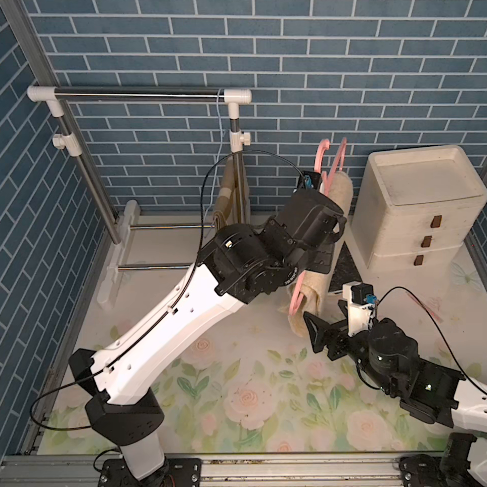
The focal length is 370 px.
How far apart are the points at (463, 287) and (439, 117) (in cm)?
48.0
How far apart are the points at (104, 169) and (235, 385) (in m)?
0.75
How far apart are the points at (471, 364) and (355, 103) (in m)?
0.72
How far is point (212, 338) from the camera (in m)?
0.95
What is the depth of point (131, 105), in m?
0.97
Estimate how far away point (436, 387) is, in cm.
56.3
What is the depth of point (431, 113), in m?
1.00
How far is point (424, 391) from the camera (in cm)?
56.4
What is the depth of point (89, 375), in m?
0.42
